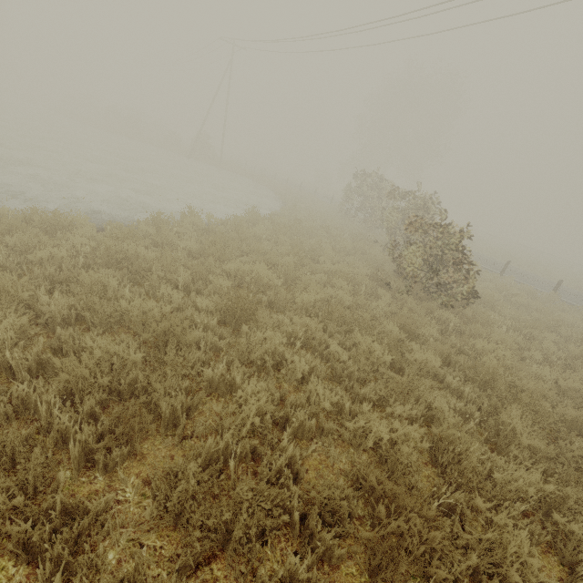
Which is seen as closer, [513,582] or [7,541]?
[7,541]

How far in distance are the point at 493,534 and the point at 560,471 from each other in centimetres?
196

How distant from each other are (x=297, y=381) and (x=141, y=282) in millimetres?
3631

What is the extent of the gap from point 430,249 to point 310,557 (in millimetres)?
7180

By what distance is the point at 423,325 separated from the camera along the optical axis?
21.4 ft

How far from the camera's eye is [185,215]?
9.30m

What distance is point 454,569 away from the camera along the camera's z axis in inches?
92.5

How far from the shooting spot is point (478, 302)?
9742 mm

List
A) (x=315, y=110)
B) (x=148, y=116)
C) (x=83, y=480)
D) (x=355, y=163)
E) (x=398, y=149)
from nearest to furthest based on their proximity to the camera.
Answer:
(x=83, y=480) < (x=398, y=149) < (x=355, y=163) < (x=148, y=116) < (x=315, y=110)

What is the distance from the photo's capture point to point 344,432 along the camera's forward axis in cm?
345

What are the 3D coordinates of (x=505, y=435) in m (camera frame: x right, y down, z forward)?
(2.93, 1.98, 4.00)

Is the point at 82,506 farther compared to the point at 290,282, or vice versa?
the point at 290,282

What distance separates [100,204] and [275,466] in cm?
1047

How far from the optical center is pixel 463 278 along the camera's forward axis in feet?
25.6

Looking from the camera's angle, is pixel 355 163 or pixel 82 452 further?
pixel 355 163

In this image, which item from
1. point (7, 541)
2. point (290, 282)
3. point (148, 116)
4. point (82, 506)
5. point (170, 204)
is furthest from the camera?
point (148, 116)

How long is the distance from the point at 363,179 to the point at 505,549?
716 inches

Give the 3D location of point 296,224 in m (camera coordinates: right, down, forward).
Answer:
(0.21, -2.81, 12.22)

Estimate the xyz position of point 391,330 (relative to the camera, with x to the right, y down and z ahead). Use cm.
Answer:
(201, 78, 587)

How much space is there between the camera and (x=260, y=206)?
60.0 ft
